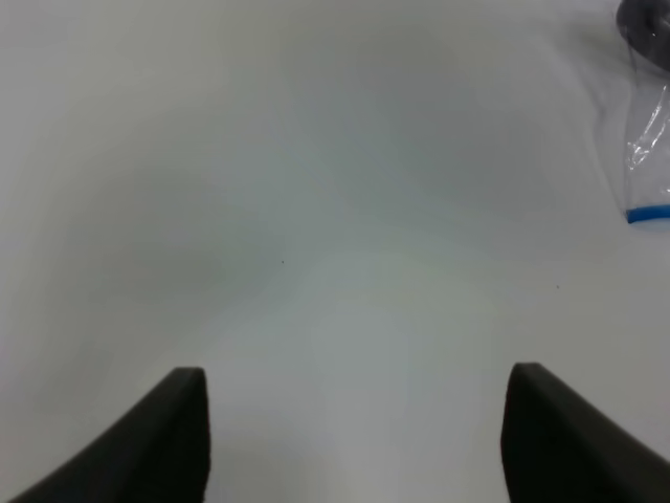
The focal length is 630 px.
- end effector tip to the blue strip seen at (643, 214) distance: 38 cm
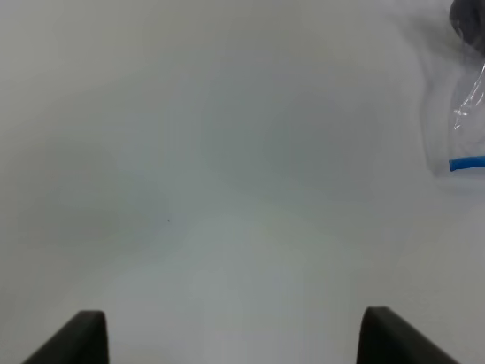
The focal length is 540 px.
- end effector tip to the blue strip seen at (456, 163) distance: 39 cm
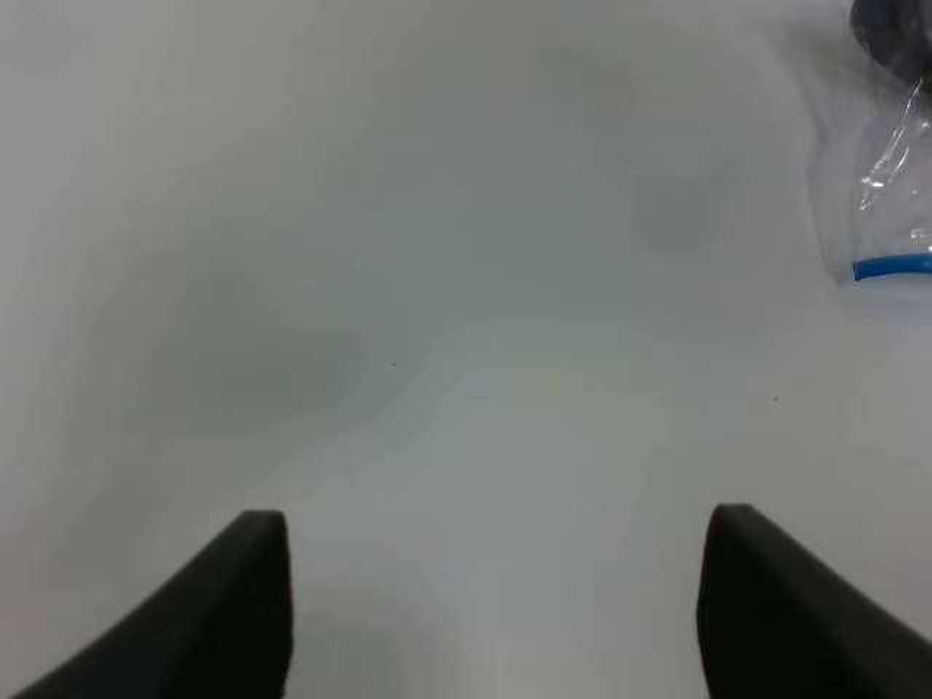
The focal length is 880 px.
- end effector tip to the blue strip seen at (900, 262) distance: 40 cm
